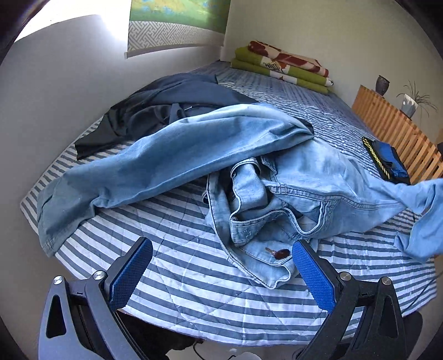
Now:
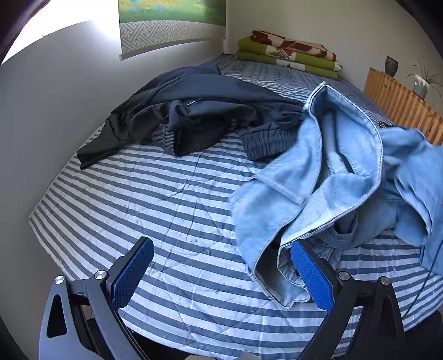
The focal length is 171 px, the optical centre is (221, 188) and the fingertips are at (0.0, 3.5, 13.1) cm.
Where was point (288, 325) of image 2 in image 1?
[269, 309]
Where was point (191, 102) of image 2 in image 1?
[189, 107]
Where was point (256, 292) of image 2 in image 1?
[240, 277]
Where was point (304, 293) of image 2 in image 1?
[285, 273]
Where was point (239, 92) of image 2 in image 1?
[233, 102]
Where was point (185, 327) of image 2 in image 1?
[175, 308]
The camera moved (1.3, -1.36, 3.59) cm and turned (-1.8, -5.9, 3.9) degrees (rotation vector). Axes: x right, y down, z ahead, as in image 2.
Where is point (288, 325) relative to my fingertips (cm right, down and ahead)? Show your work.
In image 1: (269, 309)
Lens distortion: too large to triangulate
Estimated depth ≈ 15.1 cm
Right of the camera ≈ 8.6 cm
Down from the camera ≈ 17.5 cm
From the fingertips = (right, down, depth) - fingertips = (8.6, 17.5, 15.1) - (0.0, 3.5, 13.1) = (8.6, 14.0, 2.0) cm
Between the fingers? no
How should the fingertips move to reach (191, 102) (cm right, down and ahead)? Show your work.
In image 1: (189, 107)
Lens distortion: large, but it has little effect on this depth
Corrected for the turn = (189, 107) rotated by (1.8, 5.9, -3.9) degrees = (201, 103)
Disparity in x = 201 - 191 = 10 px
Pixels from centre = 201 - 221 = -20 px
Depth = (focal length · move right - pixels from centre · move ahead) / disparity = (171 · 1.3 - (-20) · 3.59) / 10 = (222.3 - (-71.8)) / 10 = 294.1 / 10 = 29.4 cm
Right of the camera ≈ -5.7 cm
Down from the camera ≈ -16.3 cm
From the fingertips = (right, down, depth) - fingertips = (-5.7, -16.3, 29.4) - (0.0, 3.5, 13.1) = (-5.7, -19.8, 16.3) cm
Between the fingers? no
